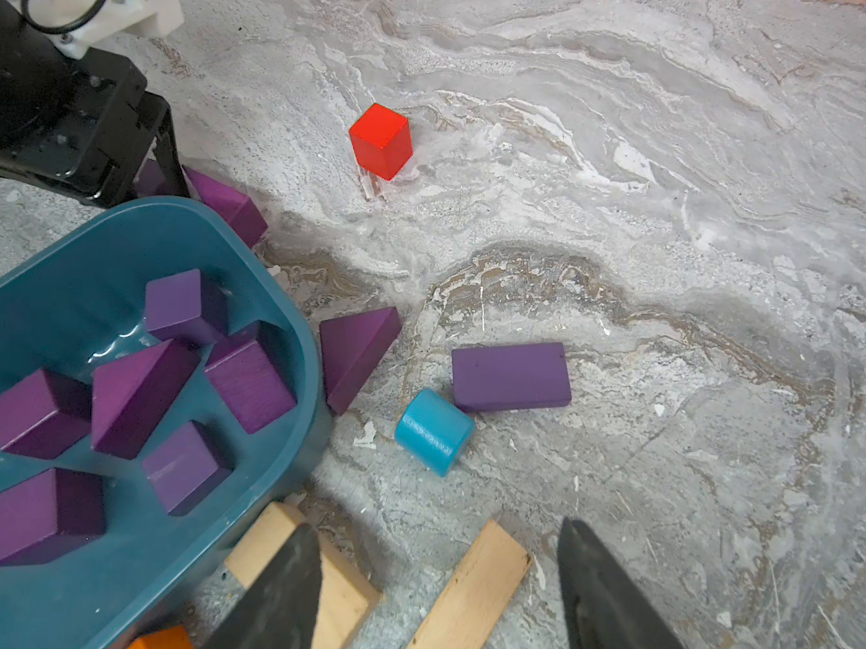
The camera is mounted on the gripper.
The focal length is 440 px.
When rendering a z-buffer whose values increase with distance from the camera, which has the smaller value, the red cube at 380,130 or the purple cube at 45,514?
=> the purple cube
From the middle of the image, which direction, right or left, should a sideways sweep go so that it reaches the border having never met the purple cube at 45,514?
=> right
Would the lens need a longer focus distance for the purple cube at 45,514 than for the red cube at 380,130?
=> no
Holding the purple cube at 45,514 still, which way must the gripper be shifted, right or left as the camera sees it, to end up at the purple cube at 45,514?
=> left
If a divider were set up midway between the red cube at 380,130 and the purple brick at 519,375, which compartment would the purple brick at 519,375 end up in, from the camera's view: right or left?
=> right
